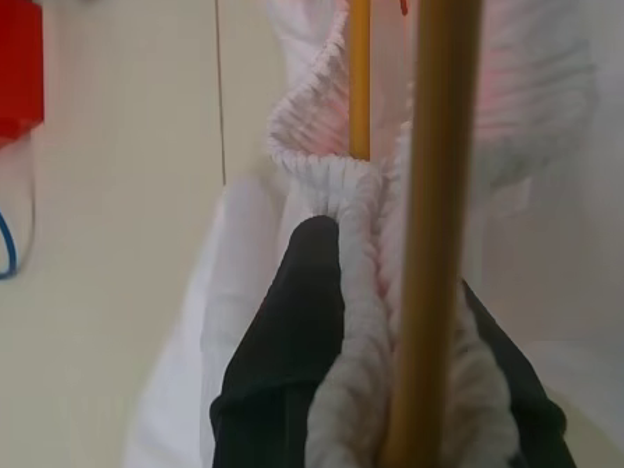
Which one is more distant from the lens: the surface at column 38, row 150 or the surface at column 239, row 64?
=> The surface at column 38, row 150 is more distant.
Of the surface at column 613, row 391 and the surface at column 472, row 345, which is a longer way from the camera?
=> Looks like the surface at column 613, row 391.
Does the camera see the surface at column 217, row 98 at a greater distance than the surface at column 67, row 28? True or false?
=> false
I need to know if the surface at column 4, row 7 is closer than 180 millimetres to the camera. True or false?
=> false
